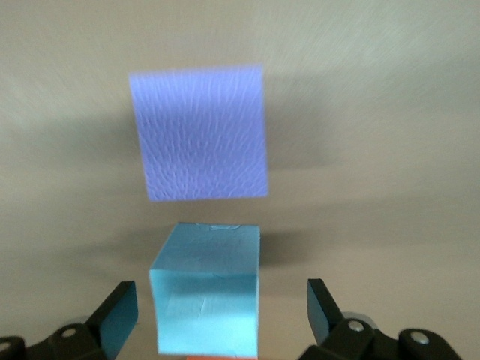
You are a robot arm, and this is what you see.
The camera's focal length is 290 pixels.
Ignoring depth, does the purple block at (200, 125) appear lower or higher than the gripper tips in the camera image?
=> higher
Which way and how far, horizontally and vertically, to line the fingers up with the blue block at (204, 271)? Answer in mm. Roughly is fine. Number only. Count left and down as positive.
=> (9, -14)
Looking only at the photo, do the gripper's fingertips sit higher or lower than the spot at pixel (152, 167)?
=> lower
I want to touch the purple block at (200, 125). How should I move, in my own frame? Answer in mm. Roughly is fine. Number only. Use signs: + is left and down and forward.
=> (17, -93, 43)
